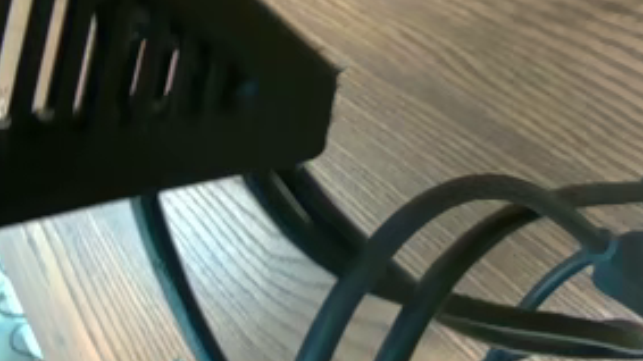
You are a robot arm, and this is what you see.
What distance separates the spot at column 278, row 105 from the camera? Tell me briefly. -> Looks like 10.3 cm.
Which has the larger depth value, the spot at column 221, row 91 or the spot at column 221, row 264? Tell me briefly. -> That's the spot at column 221, row 264.
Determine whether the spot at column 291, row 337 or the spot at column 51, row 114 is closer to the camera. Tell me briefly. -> The spot at column 51, row 114, I think.
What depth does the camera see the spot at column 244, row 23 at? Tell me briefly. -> It's 9.8 cm away.
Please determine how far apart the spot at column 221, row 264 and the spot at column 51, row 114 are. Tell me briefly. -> Approximately 36.0 cm.
